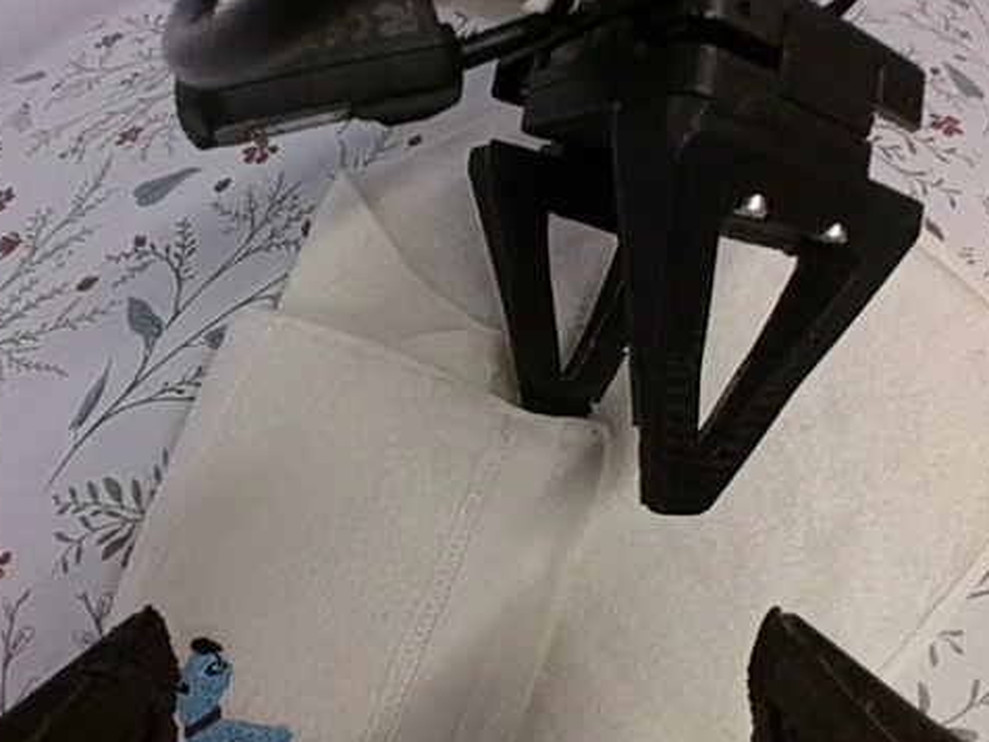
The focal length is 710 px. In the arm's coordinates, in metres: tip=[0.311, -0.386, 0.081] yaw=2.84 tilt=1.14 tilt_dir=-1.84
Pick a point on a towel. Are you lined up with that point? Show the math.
Towel: at (580, 678)
Spot straight below the gripper: (489, 714)
Error right in the picture ≈ 0.022 m
Error up in the picture ≈ 0.008 m
Picture right, in the arm's axes = (cos(yaw), sin(yaw)) = (cos(2.84), sin(2.84)) = (-0.955, 0.297)
Picture up, in the arm's axes = (-sin(yaw), cos(yaw)) = (-0.297, -0.955)
Move = error right × picture right + error up × picture up = 0.022 × (-0.955, 0.297) + 0.008 × (-0.297, -0.955) = (-0.023, -0.001) m
Target = tip + move = (0.311, -0.386) + (-0.023, -0.001) = (0.288, -0.387) m
Distance to move = √((-0.023)² + (-0.001)²) = 0.023 m
Lined up (within 0.02 m)? 0.023 ≥ 0.02, so no
